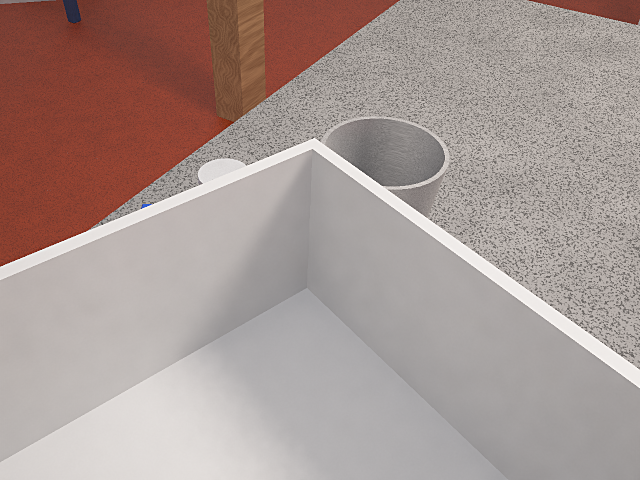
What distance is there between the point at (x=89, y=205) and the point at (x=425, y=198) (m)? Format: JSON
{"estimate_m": 1.266}
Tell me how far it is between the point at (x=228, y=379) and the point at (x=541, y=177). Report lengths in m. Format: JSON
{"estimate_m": 0.341}
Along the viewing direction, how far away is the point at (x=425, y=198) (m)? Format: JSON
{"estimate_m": 0.351}
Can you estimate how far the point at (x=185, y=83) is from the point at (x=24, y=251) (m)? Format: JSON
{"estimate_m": 0.853}
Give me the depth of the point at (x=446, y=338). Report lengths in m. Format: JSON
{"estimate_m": 0.301}
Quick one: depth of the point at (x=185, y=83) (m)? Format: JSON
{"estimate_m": 1.922}
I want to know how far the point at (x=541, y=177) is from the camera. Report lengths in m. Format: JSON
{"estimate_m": 0.522}
